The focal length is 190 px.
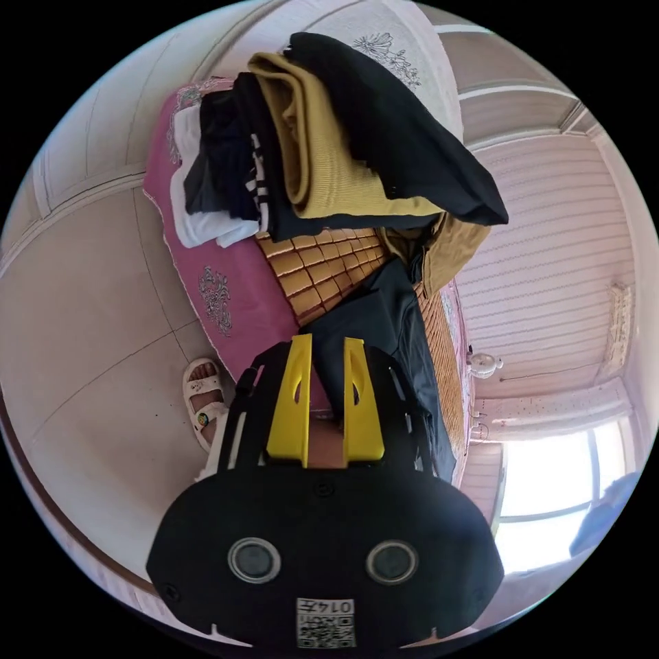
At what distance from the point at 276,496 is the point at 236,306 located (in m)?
0.260

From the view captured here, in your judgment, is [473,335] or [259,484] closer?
[259,484]

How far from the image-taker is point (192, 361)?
1.743 feet

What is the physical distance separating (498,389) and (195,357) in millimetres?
2892

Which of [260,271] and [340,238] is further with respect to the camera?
[340,238]

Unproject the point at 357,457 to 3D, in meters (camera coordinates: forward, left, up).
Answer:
(0.060, -0.009, -0.042)

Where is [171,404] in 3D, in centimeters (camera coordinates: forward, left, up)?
(46.5, 50.1, -21.6)

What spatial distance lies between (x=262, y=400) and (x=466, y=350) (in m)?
1.771

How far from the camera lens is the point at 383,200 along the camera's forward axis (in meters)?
0.168

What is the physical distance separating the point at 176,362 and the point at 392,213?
682 mm

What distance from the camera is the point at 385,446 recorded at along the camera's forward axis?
0.062 metres

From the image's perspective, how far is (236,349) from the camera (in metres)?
0.325

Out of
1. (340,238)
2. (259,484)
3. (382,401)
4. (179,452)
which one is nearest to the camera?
(259,484)

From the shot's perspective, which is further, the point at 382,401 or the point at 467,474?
the point at 467,474

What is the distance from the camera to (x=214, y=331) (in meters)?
0.370

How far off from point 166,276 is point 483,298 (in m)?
2.390

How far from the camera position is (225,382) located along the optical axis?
0.561 metres

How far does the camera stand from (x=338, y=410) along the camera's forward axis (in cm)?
24.1

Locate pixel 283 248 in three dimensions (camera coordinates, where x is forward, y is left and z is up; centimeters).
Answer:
(21.4, 5.7, 10.3)

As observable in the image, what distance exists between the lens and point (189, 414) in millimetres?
480

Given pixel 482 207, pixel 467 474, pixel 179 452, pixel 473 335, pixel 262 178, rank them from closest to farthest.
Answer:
pixel 262 178
pixel 482 207
pixel 179 452
pixel 467 474
pixel 473 335

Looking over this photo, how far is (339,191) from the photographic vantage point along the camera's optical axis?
5.05 inches

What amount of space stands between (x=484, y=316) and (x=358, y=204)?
2.206 meters
